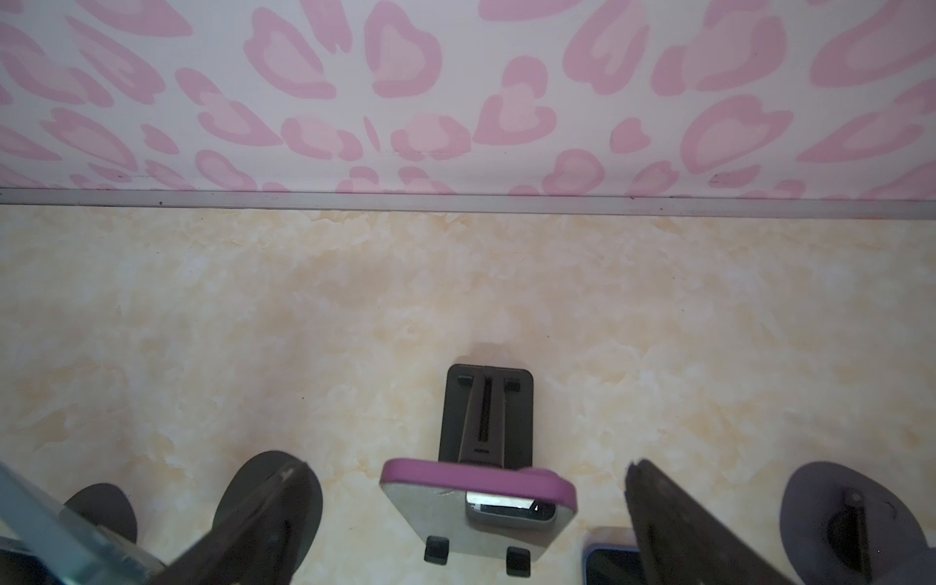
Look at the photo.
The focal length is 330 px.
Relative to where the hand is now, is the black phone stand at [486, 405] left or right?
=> Right
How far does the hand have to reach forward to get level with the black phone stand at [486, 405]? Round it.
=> Approximately 10 centimetres
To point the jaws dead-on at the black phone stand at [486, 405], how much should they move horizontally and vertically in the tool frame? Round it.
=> 2 centimetres right, 8 centimetres down
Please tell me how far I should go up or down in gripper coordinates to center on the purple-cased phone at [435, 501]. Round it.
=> 3 centimetres down
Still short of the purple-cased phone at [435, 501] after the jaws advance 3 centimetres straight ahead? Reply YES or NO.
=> NO
